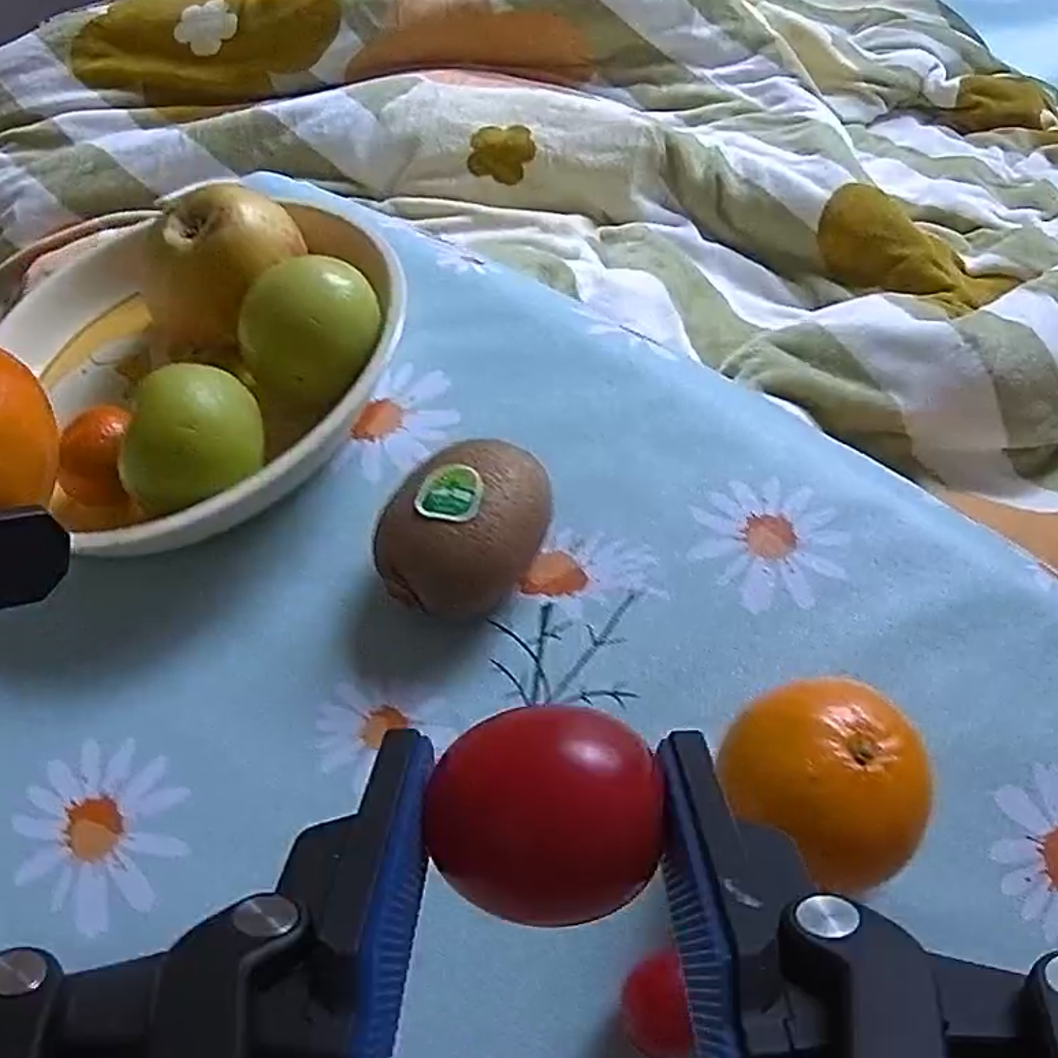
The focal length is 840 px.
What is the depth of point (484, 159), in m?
0.71
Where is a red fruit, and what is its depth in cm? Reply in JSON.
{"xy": [546, 807], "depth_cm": 10.1}
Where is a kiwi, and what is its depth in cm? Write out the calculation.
Location: (462, 529)
Edges: (412, 607), (515, 446)
Size in pixels = √((515 − 412)² + (607 − 446)²) = 191 px
Real size ≈ 5.9 cm
Distance from the camera = focal length × real size / size in pixels = 840 × 5.9 / 191 = 25.9 cm
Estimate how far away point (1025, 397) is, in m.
0.49
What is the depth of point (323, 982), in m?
0.07
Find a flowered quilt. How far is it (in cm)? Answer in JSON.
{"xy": [804, 190], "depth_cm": 62.9}
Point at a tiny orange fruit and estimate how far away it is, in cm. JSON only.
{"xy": [826, 763], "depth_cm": 18.3}
